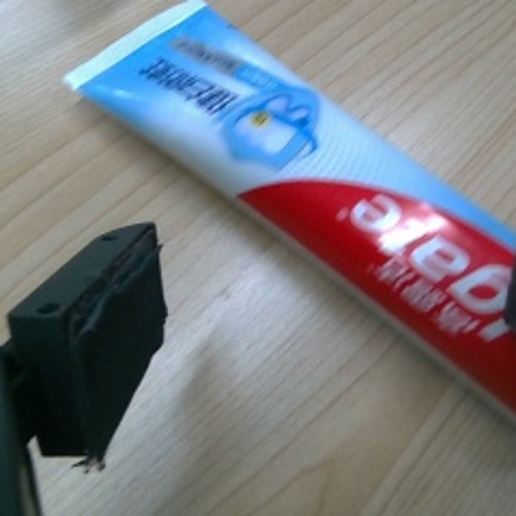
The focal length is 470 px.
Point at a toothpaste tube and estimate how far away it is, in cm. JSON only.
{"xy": [185, 80], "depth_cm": 14.5}
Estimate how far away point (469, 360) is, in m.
0.116
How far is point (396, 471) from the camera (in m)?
0.123
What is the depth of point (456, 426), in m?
0.128
